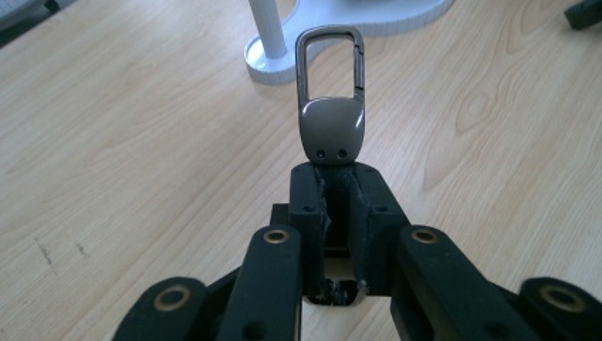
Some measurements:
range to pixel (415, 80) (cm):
25.8
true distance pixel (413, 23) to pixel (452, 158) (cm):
14.2
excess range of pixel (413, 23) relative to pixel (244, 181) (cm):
5.0
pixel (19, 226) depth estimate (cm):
23.8
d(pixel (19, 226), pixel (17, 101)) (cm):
15.0
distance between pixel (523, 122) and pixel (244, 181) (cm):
21.1
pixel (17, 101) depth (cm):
31.0
